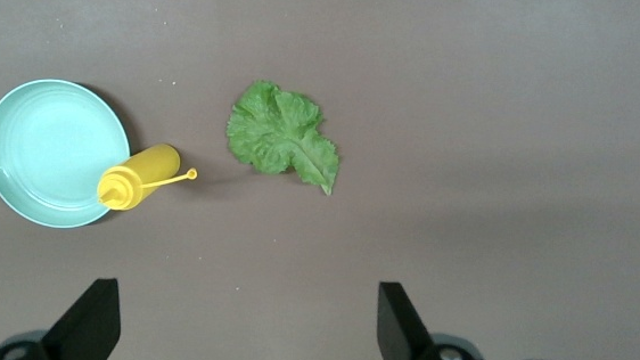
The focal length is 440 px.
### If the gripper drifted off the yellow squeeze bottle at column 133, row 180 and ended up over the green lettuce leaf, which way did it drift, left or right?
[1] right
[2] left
[1] right

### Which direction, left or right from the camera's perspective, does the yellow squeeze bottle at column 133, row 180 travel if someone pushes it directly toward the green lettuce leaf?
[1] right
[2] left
[1] right

